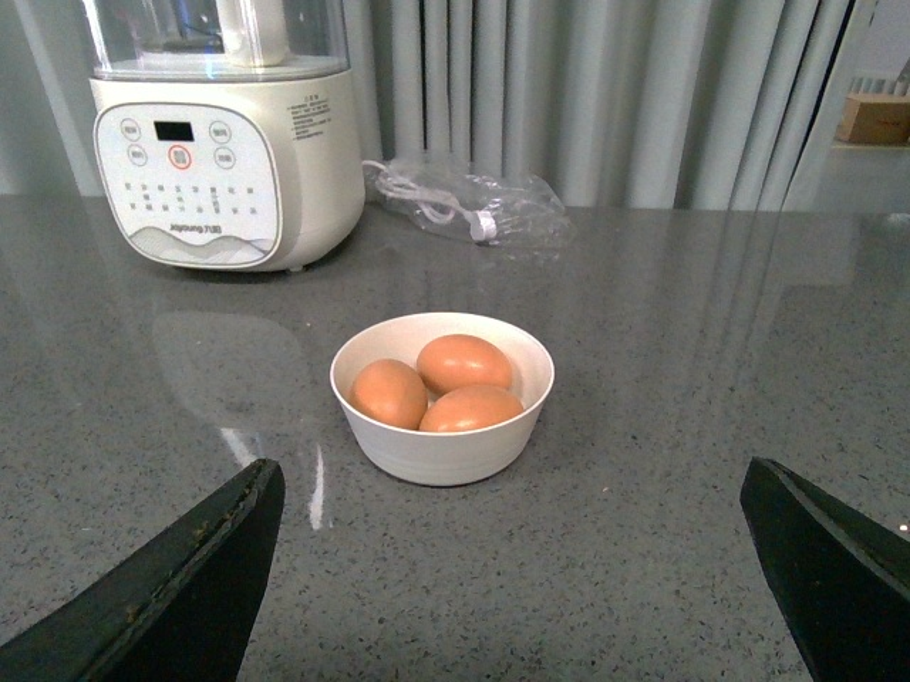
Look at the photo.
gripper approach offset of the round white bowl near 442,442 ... 0.126 m
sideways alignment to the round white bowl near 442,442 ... left by 0.015 m
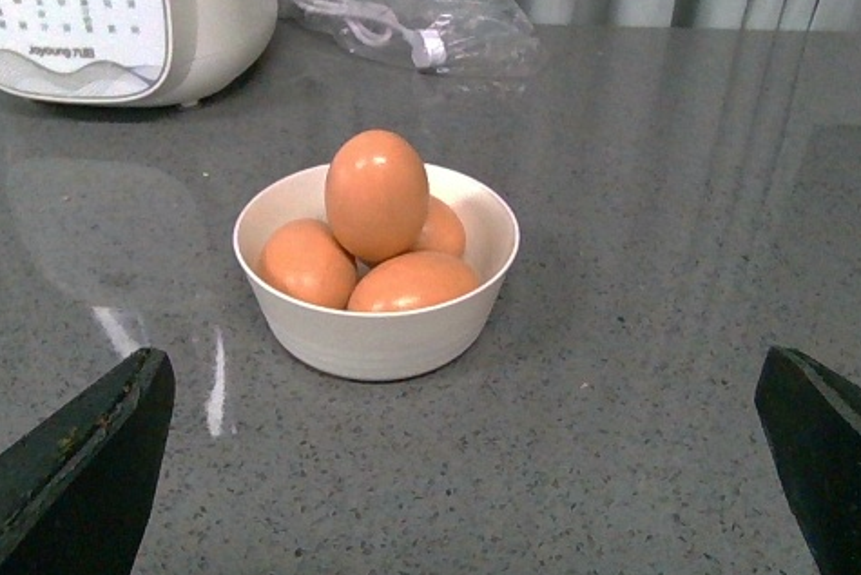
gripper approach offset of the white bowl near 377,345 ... 0.130 m
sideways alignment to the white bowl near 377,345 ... left by 0.014 m
